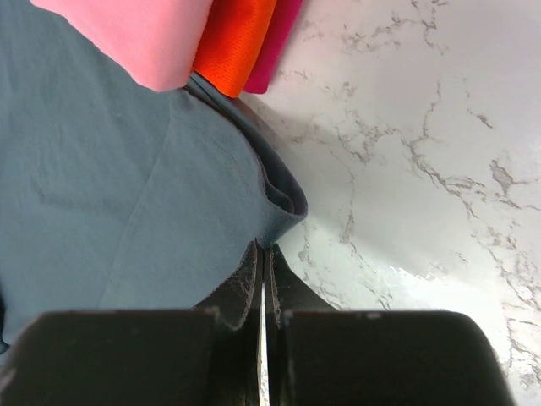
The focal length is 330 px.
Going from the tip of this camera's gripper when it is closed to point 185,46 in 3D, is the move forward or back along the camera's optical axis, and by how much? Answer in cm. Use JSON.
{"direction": "back", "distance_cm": 3.7}

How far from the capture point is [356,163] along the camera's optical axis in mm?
151

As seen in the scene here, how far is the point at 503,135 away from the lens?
0.392ft

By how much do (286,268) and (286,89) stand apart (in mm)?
93

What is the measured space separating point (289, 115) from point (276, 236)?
0.061 metres

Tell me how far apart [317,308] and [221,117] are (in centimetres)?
12.4

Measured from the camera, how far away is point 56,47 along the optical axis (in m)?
0.257

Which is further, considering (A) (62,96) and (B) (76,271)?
(B) (76,271)

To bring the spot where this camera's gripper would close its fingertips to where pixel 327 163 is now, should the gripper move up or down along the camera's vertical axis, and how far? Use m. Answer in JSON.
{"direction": "up", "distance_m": 0.040}

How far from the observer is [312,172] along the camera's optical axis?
0.164 m

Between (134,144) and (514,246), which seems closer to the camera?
(514,246)

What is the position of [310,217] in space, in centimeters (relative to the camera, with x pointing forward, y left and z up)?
(17.1, -2.1, -0.7)

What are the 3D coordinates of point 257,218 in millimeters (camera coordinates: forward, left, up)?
(155, 5, -7)

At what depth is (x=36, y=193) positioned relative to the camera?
331 millimetres

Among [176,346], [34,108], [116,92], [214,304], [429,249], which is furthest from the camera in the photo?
[34,108]

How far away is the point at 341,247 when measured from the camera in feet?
0.541

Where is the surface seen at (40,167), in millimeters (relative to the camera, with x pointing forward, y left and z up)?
(315, 220, 35)

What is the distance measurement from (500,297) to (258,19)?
0.143m

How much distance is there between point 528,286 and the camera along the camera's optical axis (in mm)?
126

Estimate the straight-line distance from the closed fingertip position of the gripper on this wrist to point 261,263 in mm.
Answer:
32

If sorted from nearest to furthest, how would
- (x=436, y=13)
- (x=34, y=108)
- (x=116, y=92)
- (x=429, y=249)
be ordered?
(x=436, y=13) → (x=429, y=249) → (x=116, y=92) → (x=34, y=108)

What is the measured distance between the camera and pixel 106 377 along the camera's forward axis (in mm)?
30

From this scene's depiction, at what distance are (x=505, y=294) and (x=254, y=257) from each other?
0.333ft

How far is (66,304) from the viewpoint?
0.337m

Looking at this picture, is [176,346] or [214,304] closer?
[176,346]

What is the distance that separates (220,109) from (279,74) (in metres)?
0.037

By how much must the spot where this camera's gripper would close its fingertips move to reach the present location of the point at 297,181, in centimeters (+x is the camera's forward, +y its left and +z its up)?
(2.0, -1.7, 3.2)
